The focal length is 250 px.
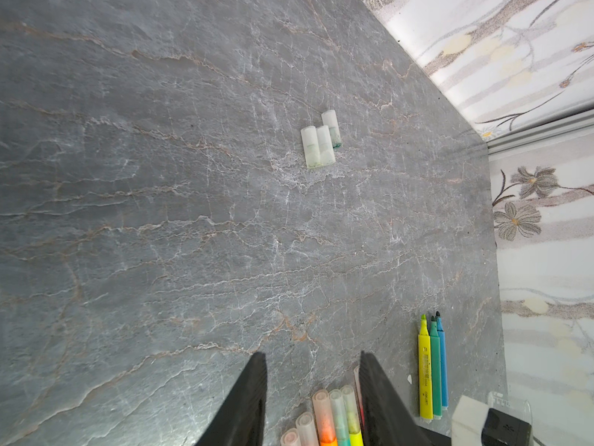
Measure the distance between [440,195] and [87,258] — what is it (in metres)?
0.473

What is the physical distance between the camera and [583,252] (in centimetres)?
53.5

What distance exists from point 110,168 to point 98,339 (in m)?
0.092

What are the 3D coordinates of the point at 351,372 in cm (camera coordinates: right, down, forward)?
(5.8, 14.5, 26.0)

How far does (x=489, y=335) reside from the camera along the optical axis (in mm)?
506

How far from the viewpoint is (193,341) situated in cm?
17.6

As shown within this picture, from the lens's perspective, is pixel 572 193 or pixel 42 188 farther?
pixel 572 193

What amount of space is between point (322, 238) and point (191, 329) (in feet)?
0.444

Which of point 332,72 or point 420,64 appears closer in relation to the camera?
point 332,72

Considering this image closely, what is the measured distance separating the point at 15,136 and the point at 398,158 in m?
0.370

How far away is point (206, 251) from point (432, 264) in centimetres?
34.8

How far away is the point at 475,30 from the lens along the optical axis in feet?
1.356

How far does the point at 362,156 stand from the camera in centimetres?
30.9

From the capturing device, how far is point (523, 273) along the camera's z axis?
61.7cm

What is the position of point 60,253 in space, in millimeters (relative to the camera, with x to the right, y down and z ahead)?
(-125, 15, 144)

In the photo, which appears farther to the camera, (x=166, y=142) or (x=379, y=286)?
(x=379, y=286)

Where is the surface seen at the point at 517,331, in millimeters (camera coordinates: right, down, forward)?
(568, 262, 612)

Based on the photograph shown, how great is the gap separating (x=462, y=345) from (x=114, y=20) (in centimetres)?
57.7

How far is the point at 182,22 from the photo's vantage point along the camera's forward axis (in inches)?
7.66

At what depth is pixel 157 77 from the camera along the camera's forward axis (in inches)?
7.11

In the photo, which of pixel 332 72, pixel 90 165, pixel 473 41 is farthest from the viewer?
pixel 473 41

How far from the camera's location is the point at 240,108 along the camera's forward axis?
21.5 centimetres

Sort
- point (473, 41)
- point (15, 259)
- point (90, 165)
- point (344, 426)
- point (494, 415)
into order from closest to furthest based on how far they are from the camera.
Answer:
point (15, 259)
point (90, 165)
point (494, 415)
point (344, 426)
point (473, 41)
